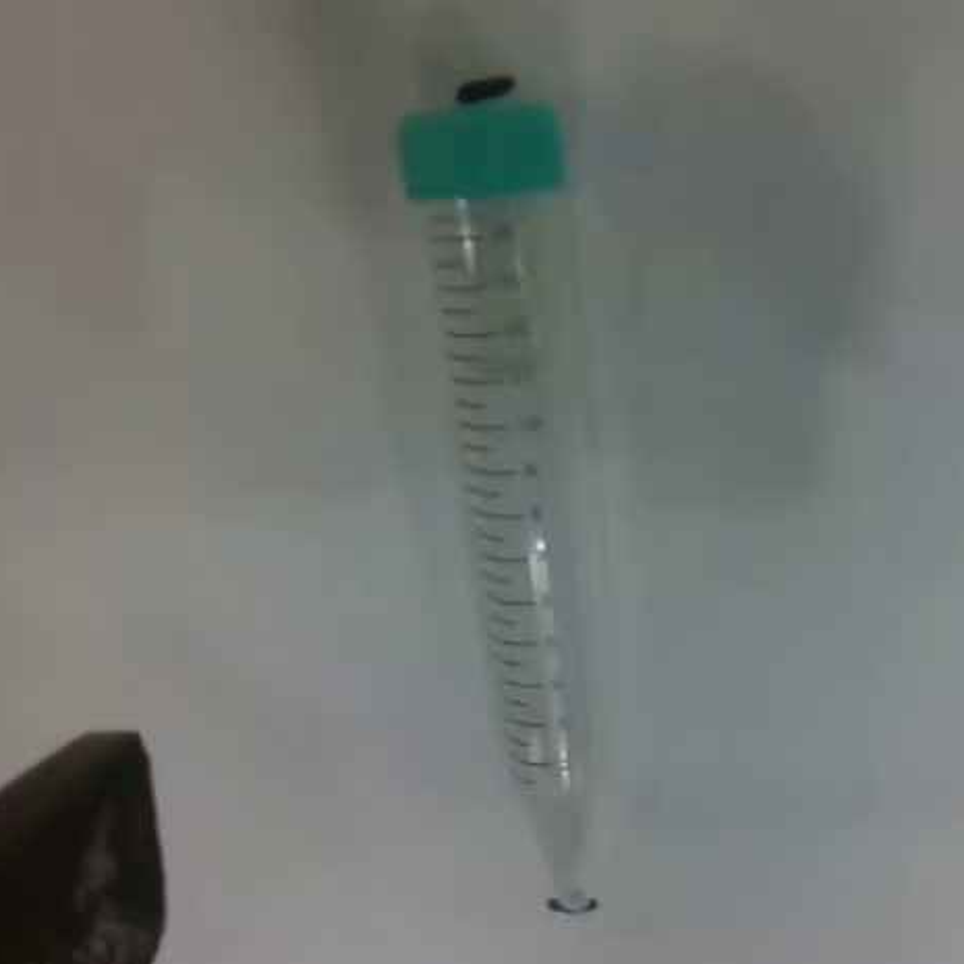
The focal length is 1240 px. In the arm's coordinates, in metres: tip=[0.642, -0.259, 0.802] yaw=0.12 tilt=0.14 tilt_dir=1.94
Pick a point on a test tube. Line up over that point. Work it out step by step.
Test tube: pixel (508, 477)
Spot straight below the gripper: (628, 567)
Offset right in the picture ≈ -0.018 m
Offset up in the picture ≈ 0.014 m
Picture right, in the arm's axes = (cos(yaw), sin(yaw)) = (cos(0.12), sin(0.12)) = (0.993, 0.120)
Picture up, in the arm's axes = (-sin(yaw), cos(yaw)) = (-0.120, 0.993)
Move = offset right × picture right + offset up × picture up = -0.018 × (0.993, 0.120) + 0.014 × (-0.120, 0.993) = (-0.020, 0.012) m
New position = tip + move = (0.642, -0.259) + (-0.020, 0.012) = (0.622, -0.247) m
Distance to move = √((-0.020)² + 0.012²) = 0.023 m
Lined up to begin with (within 0.02 m)? 0.023 ≥ 0.02, so no
